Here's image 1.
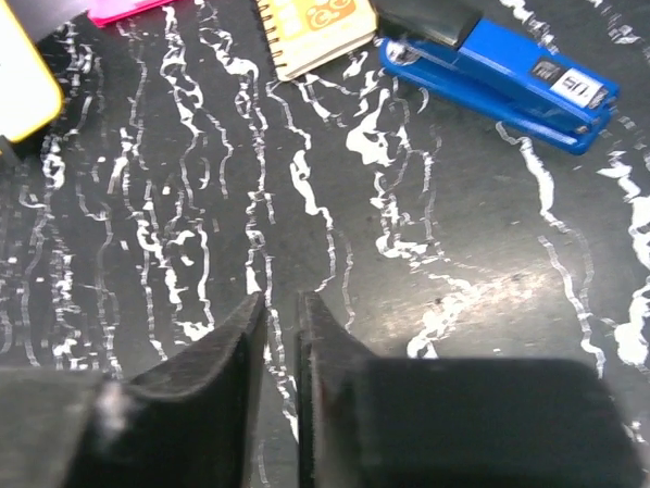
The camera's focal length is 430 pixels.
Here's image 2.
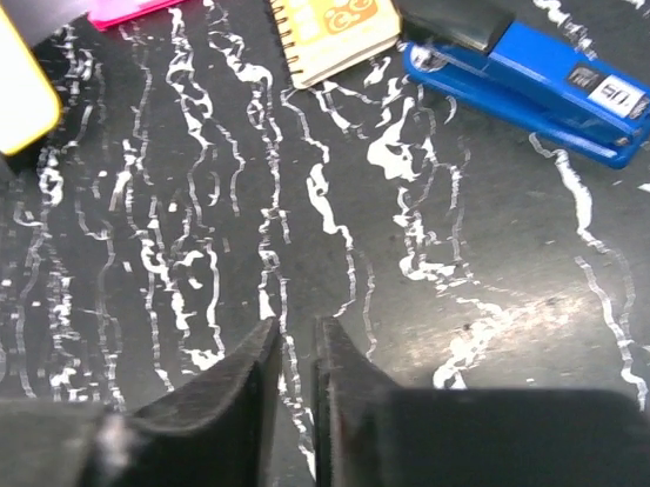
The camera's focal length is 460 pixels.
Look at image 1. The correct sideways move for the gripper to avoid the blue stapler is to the left.
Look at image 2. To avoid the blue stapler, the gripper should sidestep left.
